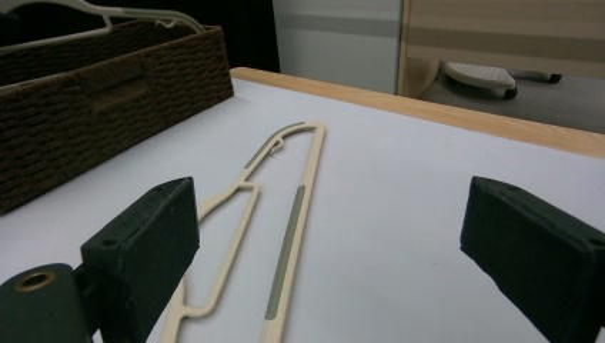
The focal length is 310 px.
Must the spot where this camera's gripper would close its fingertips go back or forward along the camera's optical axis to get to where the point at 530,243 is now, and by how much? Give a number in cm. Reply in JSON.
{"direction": "back", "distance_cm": 3.9}

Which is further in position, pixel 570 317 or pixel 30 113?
pixel 30 113

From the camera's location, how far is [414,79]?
1650 millimetres

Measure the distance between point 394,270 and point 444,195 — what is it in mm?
107

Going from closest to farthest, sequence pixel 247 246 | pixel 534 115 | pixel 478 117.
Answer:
pixel 247 246 < pixel 478 117 < pixel 534 115

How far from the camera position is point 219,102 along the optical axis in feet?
1.790

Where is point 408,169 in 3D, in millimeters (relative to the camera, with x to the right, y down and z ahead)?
(120, -2, 348)

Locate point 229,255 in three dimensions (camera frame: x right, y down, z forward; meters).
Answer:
(-0.065, 0.075, 0.279)

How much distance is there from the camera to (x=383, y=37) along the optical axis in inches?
56.83

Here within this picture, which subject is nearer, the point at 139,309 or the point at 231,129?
the point at 139,309

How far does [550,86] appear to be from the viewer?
5.623ft

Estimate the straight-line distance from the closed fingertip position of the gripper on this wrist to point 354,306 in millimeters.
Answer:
154

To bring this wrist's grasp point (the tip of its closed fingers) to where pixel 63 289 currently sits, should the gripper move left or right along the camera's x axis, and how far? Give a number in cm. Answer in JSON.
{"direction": "left", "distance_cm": 5.2}

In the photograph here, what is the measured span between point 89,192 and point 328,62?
58.76 inches

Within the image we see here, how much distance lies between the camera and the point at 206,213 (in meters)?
0.323

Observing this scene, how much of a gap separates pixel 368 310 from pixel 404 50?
1457mm

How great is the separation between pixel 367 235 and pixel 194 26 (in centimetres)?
46.4

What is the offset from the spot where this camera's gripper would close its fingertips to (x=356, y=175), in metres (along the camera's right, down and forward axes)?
(0.052, -0.002, 0.239)

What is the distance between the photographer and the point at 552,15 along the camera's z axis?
1.071 metres

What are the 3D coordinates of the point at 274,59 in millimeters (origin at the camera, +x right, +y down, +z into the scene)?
(-148, -611, 1693)

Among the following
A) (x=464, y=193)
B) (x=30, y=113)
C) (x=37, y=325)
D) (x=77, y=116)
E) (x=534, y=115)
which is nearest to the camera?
(x=37, y=325)

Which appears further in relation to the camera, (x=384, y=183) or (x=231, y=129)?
(x=231, y=129)

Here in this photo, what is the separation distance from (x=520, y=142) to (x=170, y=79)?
18.80 inches

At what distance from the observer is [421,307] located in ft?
0.734

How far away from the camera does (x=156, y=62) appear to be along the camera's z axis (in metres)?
0.441

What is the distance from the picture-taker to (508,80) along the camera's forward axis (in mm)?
1611

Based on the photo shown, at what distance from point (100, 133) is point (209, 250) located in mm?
256
